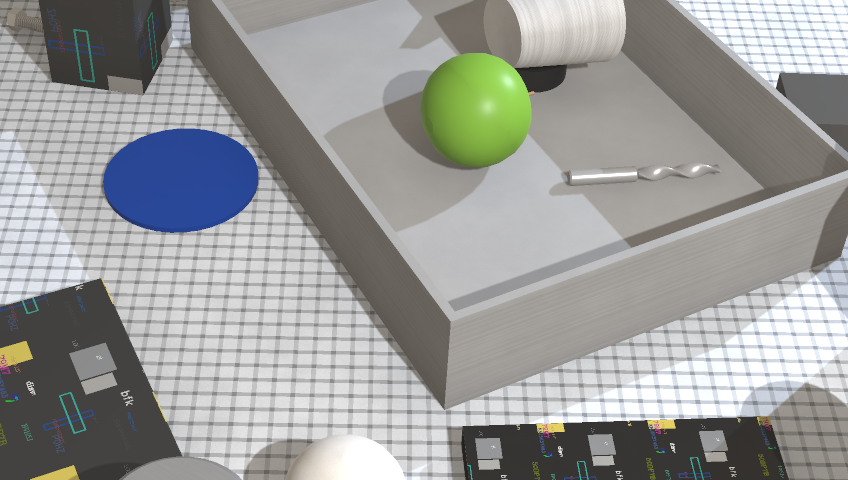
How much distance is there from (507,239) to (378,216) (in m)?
0.127

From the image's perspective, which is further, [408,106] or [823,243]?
[408,106]

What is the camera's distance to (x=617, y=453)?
2.721 ft

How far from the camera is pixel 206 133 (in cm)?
104.2

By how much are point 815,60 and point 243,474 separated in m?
0.578

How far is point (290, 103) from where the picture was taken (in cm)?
95.6

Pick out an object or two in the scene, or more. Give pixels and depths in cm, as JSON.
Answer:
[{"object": "cup", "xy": [554, 31], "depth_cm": 103.3}]

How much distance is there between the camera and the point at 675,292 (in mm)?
910

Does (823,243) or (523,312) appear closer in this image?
(523,312)

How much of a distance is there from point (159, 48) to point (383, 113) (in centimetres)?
17.7

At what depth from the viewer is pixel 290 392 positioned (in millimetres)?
875

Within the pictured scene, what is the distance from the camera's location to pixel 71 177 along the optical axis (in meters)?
1.008

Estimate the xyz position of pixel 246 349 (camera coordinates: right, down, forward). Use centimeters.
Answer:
(-10.8, 6.7, 89.8)

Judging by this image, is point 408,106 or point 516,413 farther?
point 408,106

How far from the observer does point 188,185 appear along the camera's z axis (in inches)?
39.39

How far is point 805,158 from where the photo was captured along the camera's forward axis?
97.2 cm

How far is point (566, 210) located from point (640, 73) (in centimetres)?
17.2

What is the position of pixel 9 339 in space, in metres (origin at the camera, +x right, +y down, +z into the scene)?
(-0.234, 0.056, 0.836)
